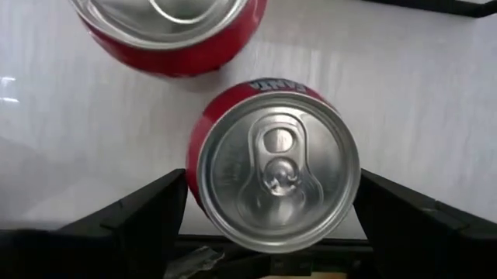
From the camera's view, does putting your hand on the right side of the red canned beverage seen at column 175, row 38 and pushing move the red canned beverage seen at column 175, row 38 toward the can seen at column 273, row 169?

No.

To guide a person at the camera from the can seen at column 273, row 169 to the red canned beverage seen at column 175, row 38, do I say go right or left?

Left.

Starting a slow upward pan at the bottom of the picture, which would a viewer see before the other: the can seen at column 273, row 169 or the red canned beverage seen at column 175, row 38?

The can.

